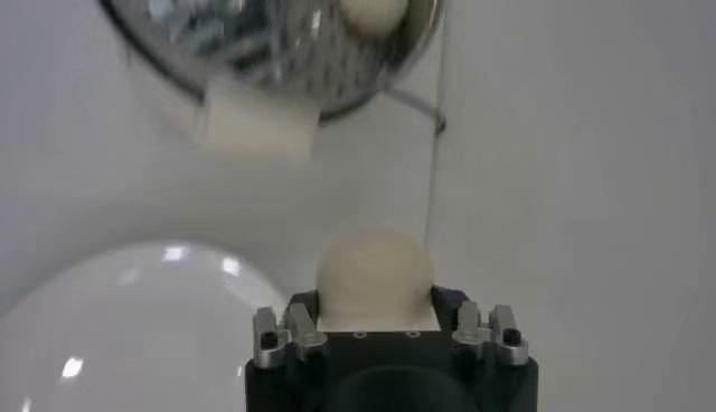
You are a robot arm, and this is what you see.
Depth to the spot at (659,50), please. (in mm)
764mm
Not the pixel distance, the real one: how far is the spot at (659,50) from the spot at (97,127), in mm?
1013mm
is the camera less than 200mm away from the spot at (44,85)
no
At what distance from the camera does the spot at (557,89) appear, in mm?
714mm
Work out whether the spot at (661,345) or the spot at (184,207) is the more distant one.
the spot at (661,345)
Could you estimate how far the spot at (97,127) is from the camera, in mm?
393mm
